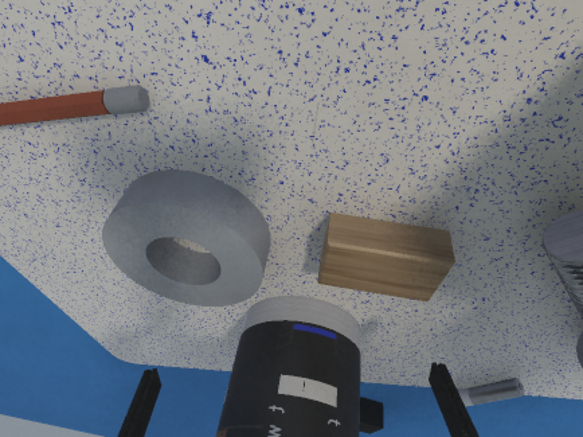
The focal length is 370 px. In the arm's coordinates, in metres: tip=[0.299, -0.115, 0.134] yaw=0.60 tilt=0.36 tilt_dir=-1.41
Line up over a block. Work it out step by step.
Block: pixel (384, 257)
Where the gripper would land: (307, 273)
Gap right in the picture ≈ 0.030 m
Gap up in the picture ≈ 0.038 m
Picture right, in the arm's axes = (cos(yaw), sin(yaw)) = (cos(0.60), sin(0.60)) = (0.825, 0.565)
Picture up, in the arm's axes = (-sin(yaw), cos(yaw)) = (-0.565, 0.825)
Move = gap right · picture right + gap up · picture up = 0.030 · (0.825, 0.565) + 0.038 · (-0.565, 0.825) = (0.003, 0.048) m
Goal = tip + move = (0.299, -0.115) + (0.003, 0.048) = (0.302, -0.067) m
Distance to move = √(0.003² + 0.048²) = 0.048 m
Lined up to begin with (within 0.02 m)? 0.048 ≥ 0.02, so no
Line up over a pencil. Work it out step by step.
Pencil: pixel (16, 112)
Where the gripper would land: (307, 273)
Gap right in the picture ≈ -0.097 m
Gap up in the picture ≈ 0.082 m
Picture right, in the arm's axes = (cos(yaw), sin(yaw)) = (cos(0.60), sin(0.60)) = (0.825, 0.565)
Picture up, in the arm's axes = (-sin(yaw), cos(yaw)) = (-0.565, 0.825)
Move = gap right · picture right + gap up · picture up = -0.097 · (0.825, 0.565) + 0.082 · (-0.565, 0.825) = (-0.126, 0.013) m
Goal = tip + move = (0.299, -0.115) + (-0.126, 0.013) = (0.173, -0.102) m
Distance to move = √((-0.126)² + 0.013²) = 0.127 m
Lined up to begin with (within 0.02 m)? 0.127 ≥ 0.02, so no
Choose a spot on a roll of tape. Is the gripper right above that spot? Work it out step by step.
Roll of tape: pixel (194, 219)
Where the gripper would land: (307, 273)
Gap right in the picture ≈ -0.040 m
Gap up in the picture ≈ 0.050 m
Picture right, in the arm's axes = (cos(yaw), sin(yaw)) = (cos(0.60), sin(0.60)) = (0.825, 0.565)
Picture up, in the arm's axes = (-sin(yaw), cos(yaw)) = (-0.565, 0.825)
Move = gap right · picture right + gap up · picture up = -0.040 · (0.825, 0.565) + 0.050 · (-0.565, 0.825) = (-0.061, 0.019) m
Goal = tip + move = (0.299, -0.115) + (-0.061, 0.019) = (0.238, -0.096) m
Distance to move = √((-0.061)² + 0.019²) = 0.064 m
Lined up (within 0.02 m)? 0.064 ≥ 0.02, so no
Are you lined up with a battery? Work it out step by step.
Battery: pixel (492, 391)
Where the gripper would land: (307, 273)
Gap right in the picture ≈ 0.118 m
Gap up in the picture ≈ -0.094 m
Picture right, in the arm's axes = (cos(yaw), sin(yaw)) = (cos(0.60), sin(0.60)) = (0.825, 0.565)
Picture up, in the arm's axes = (-sin(yaw), cos(yaw)) = (-0.565, 0.825)
Move = gap right · picture right + gap up · picture up = 0.118 · (0.825, 0.565) + (-0.094) · (-0.565, 0.825) = (0.150, -0.011) m
Goal = tip + move = (0.299, -0.115) + (0.150, -0.011) = (0.449, -0.126) m
Distance to move = √(0.150² + (-0.011)²) = 0.150 m
Lined up (within 0.02 m)? 0.150 ≥ 0.02, so no
